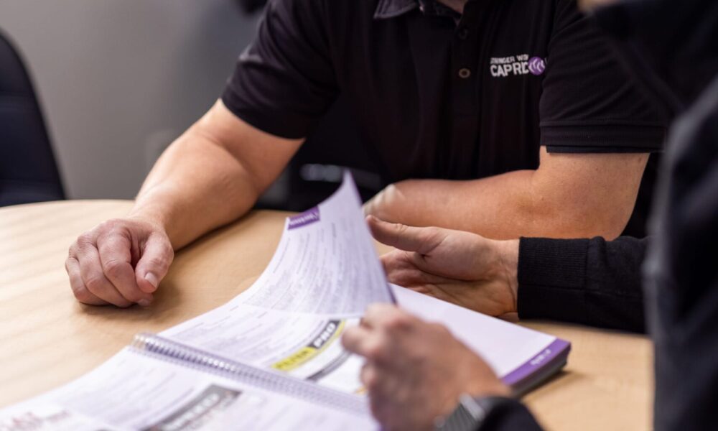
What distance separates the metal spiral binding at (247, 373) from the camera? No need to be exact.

103 centimetres

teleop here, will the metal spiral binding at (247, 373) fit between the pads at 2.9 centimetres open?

yep

